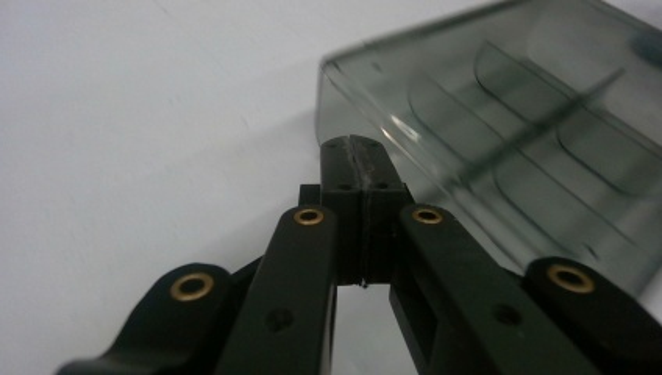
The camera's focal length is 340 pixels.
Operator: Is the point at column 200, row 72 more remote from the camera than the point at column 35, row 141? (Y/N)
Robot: Y
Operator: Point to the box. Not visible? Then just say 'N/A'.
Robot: column 516, row 133
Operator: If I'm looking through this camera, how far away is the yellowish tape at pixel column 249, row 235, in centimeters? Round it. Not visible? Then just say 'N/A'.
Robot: N/A
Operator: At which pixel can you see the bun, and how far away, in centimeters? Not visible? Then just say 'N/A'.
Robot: N/A
